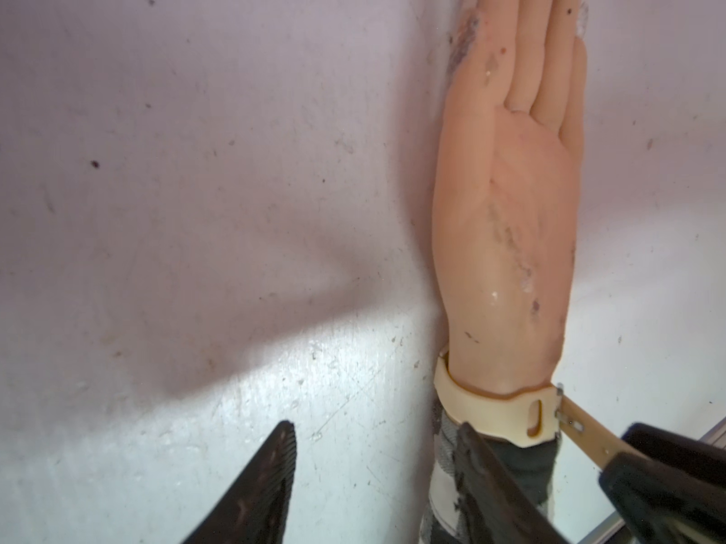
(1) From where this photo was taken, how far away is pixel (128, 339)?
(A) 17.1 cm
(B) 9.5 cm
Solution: B
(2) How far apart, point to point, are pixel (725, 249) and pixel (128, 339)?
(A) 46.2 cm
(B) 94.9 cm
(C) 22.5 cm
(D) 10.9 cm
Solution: A
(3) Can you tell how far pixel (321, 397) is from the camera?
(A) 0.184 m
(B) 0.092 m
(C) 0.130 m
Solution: C
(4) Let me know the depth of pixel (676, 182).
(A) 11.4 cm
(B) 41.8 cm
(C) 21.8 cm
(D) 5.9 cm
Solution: C
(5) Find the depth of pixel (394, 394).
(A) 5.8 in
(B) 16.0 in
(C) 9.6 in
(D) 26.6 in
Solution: A
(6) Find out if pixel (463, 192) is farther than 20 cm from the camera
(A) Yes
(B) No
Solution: B
